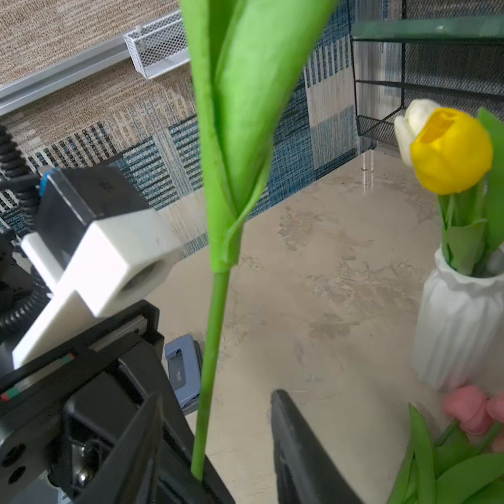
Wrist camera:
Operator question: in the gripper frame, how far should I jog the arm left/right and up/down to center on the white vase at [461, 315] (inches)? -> You'd move 8.2 in right and 2.7 in down.
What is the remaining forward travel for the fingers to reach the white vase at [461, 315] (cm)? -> 13.5 cm ahead.
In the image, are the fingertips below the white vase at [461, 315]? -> Yes.
